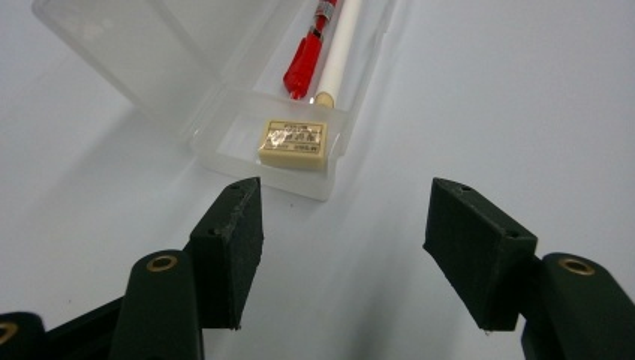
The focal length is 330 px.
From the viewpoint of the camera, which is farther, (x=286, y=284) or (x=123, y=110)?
(x=123, y=110)

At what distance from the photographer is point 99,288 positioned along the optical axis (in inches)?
5.59

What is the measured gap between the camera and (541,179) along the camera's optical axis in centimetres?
15.9

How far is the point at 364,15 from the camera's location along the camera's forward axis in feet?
0.759

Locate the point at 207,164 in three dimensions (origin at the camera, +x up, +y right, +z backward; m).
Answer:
(0.008, -0.057, -0.170)

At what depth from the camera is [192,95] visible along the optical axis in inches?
6.52

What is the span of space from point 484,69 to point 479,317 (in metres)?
0.172

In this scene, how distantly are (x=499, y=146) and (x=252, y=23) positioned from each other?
0.180 m

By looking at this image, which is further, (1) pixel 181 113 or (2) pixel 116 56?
(1) pixel 181 113

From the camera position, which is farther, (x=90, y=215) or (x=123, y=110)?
(x=123, y=110)

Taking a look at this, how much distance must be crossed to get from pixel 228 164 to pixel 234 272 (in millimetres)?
104

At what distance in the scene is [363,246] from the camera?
0.146 meters

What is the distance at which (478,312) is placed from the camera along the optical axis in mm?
75

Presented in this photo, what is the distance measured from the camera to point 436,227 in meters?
0.094

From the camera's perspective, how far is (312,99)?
191mm

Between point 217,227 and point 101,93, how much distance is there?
0.187m

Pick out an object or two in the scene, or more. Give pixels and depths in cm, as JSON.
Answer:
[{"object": "white pen", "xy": [339, 38], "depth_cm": 20.4}, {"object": "small eraser", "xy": [292, 141], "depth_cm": 16.1}]

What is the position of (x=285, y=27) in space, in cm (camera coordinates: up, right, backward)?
(10.7, -2.2, -22.7)
